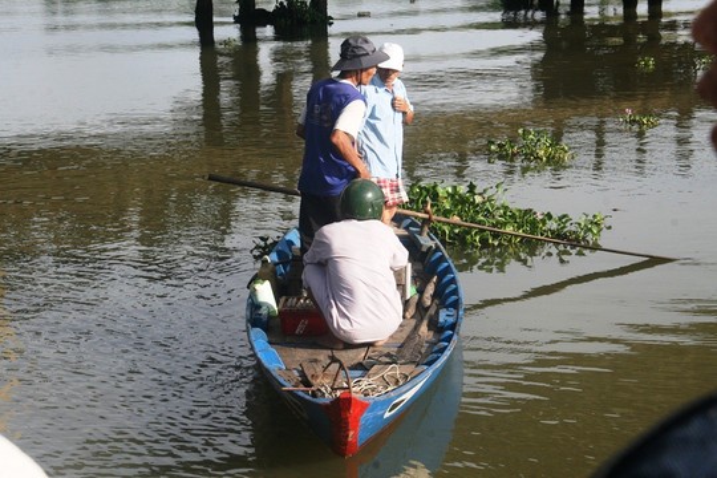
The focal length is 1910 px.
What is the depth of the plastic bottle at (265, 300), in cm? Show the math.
Endpoints: (259, 278), (270, 315)
Actual size ≈ 24.4 cm
Apparent size = sqrt((270 - 259)^2 + (315 - 278)^2) = 39 px
Depth = focal length * actual size / apparent size = 1910 * 24.4 / 39 = 1195.0 cm
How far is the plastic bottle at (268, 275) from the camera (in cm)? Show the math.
Endpoints: (264, 256), (275, 295)
Actual size ≈ 27.1 cm
Apparent size = sqrt((275 - 264)^2 + (295 - 256)^2) = 41 px
Depth = focal length * actual size / apparent size = 1910 * 27.1 / 41 = 1262.5 cm
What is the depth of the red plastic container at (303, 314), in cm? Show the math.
Endpoints: (280, 327), (327, 327)
Actual size ≈ 28.4 cm
Apparent size = 327 - 280 = 47 px
Depth = focal length * actual size / apparent size = 1910 * 28.4 / 47 = 1154.1 cm
